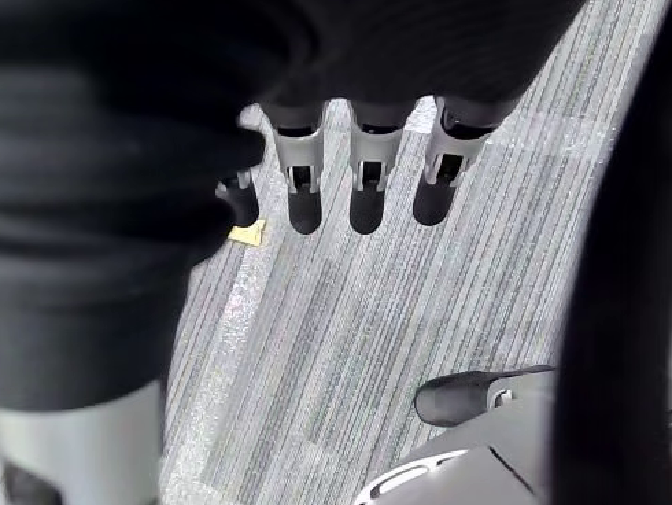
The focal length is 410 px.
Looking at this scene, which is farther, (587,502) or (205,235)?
(587,502)

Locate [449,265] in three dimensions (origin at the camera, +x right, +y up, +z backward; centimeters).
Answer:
(15.3, -1.9, -58.8)

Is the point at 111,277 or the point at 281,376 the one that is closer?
the point at 111,277

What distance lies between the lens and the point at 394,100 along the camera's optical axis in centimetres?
9.6

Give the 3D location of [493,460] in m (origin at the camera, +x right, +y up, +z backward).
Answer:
(0.065, -0.087, -0.172)

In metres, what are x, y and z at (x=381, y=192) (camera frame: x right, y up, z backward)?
(0.018, 0.024, -0.175)

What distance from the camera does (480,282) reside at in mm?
573

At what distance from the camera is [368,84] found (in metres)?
0.089

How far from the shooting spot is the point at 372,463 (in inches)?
21.33

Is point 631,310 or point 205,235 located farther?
point 631,310

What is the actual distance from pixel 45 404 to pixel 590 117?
68.4 cm

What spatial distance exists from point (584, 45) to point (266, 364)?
2.037 feet

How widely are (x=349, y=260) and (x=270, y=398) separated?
23.6cm

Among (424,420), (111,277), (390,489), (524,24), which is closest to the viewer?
(111,277)

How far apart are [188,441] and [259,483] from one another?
13.1cm

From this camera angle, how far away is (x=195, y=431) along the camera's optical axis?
1.965ft

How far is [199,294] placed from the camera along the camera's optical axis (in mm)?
655

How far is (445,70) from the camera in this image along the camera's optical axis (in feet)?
0.289

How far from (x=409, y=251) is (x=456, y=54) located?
52.7 cm

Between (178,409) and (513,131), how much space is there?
0.636m

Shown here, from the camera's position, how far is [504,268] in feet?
1.873

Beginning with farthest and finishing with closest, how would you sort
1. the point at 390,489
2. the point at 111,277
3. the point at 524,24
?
the point at 390,489 > the point at 524,24 > the point at 111,277

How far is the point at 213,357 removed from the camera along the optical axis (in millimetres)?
624
